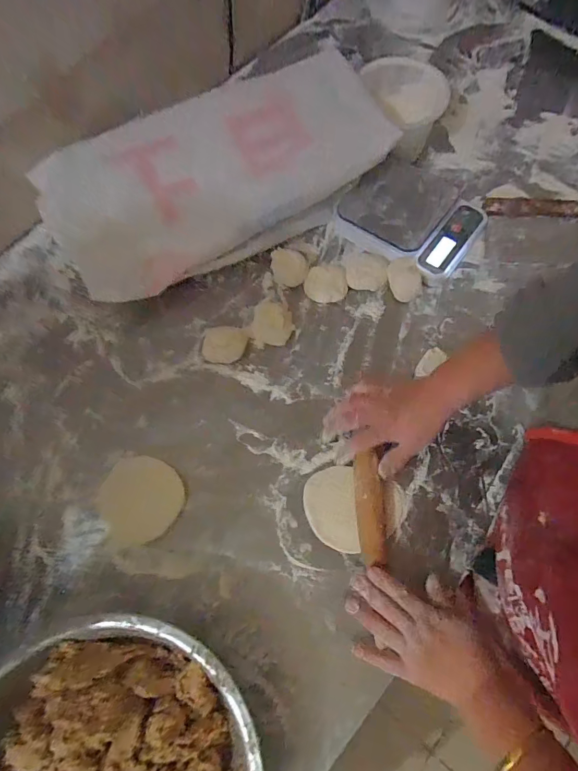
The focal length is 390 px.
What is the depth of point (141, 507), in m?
0.483
